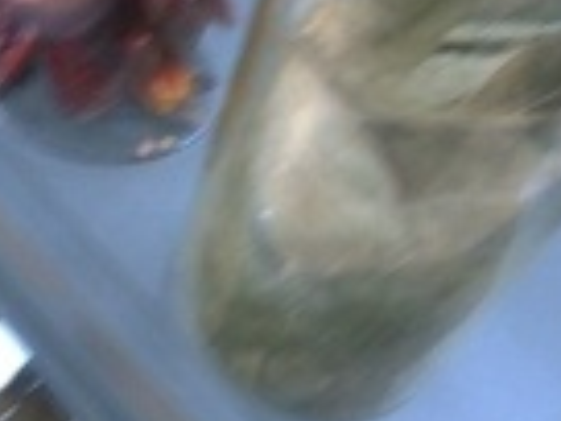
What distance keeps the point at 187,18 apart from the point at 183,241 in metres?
0.049

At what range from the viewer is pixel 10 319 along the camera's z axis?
0.190 meters

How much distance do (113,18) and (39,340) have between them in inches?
2.72

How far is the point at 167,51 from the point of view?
0.200m

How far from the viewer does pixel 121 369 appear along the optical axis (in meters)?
0.172

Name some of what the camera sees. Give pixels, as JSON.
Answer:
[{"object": "leaf jar", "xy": [418, 163]}]

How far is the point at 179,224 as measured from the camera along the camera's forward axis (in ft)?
0.684

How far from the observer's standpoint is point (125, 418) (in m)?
0.180

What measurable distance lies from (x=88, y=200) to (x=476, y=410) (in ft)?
0.328

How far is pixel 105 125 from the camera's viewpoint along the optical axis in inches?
8.39

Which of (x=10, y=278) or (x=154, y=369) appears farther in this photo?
(x=10, y=278)

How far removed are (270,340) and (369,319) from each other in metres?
0.021

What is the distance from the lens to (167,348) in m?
0.169

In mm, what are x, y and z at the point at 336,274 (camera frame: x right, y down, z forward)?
(9, 11, 149)

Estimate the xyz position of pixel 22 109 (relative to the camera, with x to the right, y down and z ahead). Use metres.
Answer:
(-0.061, -0.024, 0.212)

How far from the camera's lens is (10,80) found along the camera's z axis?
209 millimetres
